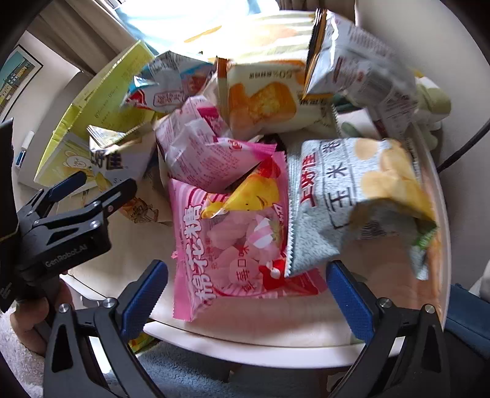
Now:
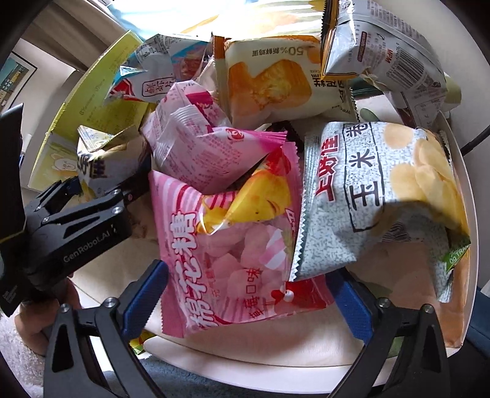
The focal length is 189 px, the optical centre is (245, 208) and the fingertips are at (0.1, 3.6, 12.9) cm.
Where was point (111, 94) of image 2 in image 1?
[127, 102]
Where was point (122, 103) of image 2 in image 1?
[134, 109]
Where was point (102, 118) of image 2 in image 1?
[114, 121]
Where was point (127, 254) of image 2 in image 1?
[133, 243]
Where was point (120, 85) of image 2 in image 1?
[135, 94]
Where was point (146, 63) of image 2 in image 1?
[158, 77]
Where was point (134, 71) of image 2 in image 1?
[147, 83]
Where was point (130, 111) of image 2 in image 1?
[140, 115]
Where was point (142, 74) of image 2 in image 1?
[155, 87]
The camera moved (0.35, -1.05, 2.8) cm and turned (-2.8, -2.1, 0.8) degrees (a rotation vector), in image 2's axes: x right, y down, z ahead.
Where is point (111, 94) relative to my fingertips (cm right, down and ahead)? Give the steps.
In image 1: (127, 102)
Lens distortion: too large to triangulate
Depth by eye ≈ 11.7 cm
Right of the camera ≈ -12.5 cm
Down from the camera ≈ -10.7 cm
From the fingertips = (right, down, depth) - fingertips = (-12.5, -10.7, 11.7) - (0.1, 3.6, 12.9) = (-12.6, -14.3, -1.2) cm
Between the fingers? no
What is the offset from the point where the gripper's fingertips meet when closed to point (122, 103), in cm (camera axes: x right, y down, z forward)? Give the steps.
In image 1: (134, 109)
Lens distortion: too large to triangulate
Depth by eye ≈ 18.4 cm
Right of the camera ≈ -16.6 cm
Down from the camera ≈ -14.3 cm
From the fingertips = (right, down, depth) - fingertips = (-16.6, -14.3, 18.4) - (0.1, 3.6, 12.9) = (-16.7, -17.9, 5.5) cm
Between the fingers? no
